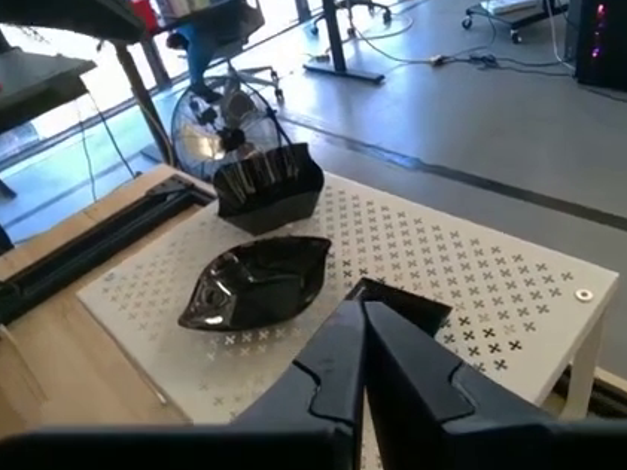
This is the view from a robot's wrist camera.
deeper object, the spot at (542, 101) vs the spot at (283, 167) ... The spot at (542, 101).
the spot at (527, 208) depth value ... 1.88 m.
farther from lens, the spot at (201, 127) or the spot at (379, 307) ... The spot at (201, 127).
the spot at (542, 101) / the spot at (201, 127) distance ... 1.76 m.
